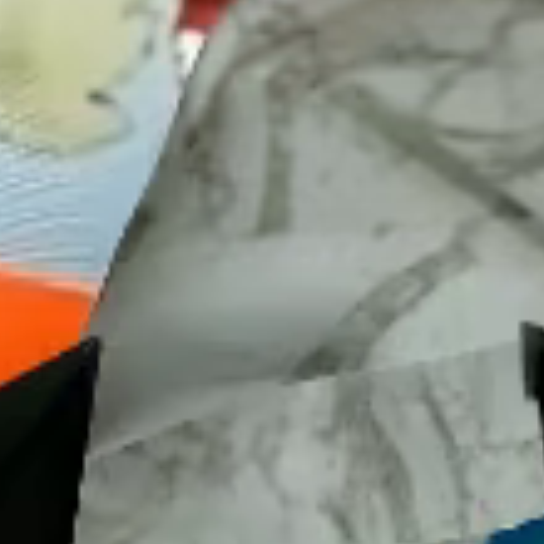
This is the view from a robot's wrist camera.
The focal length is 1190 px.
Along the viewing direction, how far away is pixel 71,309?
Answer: Roughly 247 mm
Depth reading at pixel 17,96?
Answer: Roughly 226 mm
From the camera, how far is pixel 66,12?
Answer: Roughly 223 mm
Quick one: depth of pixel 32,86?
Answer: Roughly 226 mm
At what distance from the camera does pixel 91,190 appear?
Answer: Roughly 238 mm
